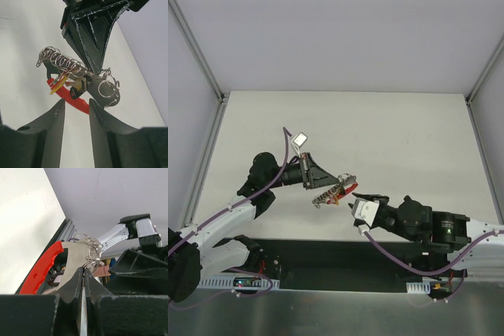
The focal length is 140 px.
If the end effector travels 0.09 m straight along where it's pointed, does it stop short of the keys at <77, 87>?
No.

what sideways move puts the gripper in line with the keys at <77, 87>? Answer in a sentence.
For the fingers to line up with the keys at <77, 87>, the hand should shift 0.001 m right.

